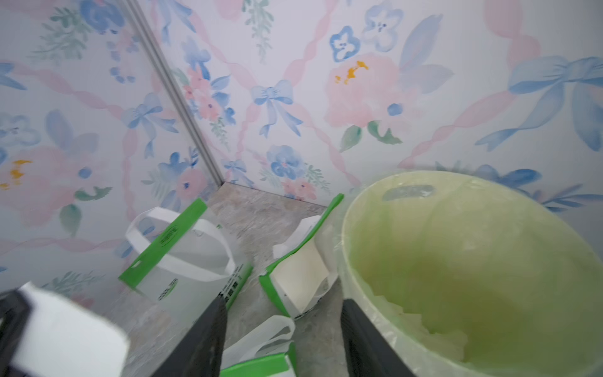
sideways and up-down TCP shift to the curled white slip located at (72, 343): left: 5 inches and down: 2 inches
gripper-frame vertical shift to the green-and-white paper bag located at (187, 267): down: 9 inches
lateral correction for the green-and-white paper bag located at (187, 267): left
